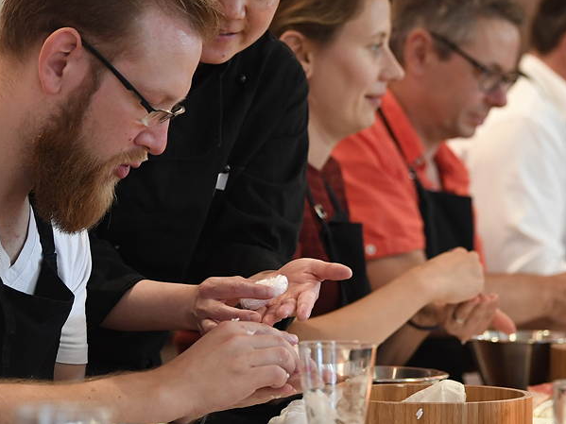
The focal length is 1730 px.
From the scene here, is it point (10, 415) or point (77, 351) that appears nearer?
point (10, 415)

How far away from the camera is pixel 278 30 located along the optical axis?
339 centimetres

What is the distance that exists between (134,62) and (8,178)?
8.8 inches

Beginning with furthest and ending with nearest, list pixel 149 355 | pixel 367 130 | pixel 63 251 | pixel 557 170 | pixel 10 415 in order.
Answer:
1. pixel 557 170
2. pixel 367 130
3. pixel 149 355
4. pixel 63 251
5. pixel 10 415

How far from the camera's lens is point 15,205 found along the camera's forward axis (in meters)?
2.32

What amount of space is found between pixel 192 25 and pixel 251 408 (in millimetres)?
643

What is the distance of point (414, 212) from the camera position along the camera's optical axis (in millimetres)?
3714

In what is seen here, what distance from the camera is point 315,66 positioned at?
338 centimetres

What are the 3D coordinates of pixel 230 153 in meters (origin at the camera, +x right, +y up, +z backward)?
(-0.09, 0.10, -3.00)

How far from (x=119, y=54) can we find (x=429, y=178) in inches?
79.6

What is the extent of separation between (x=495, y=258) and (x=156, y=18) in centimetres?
231

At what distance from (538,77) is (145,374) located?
2962mm

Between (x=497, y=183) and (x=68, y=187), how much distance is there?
7.75ft

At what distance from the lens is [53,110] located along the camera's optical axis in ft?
7.43

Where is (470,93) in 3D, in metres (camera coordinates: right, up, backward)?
(0.44, 0.28, -4.07)

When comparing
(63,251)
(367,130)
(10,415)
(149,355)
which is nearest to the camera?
(10,415)

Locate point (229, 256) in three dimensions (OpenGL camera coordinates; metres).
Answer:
(-0.09, -0.08, -2.95)

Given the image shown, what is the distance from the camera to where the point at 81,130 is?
7.42 ft

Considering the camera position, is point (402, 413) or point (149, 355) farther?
point (149, 355)

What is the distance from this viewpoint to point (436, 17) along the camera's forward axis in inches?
164

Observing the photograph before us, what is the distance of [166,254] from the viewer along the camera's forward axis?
9.63ft

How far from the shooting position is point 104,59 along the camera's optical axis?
227 cm

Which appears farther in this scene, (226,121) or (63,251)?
(226,121)
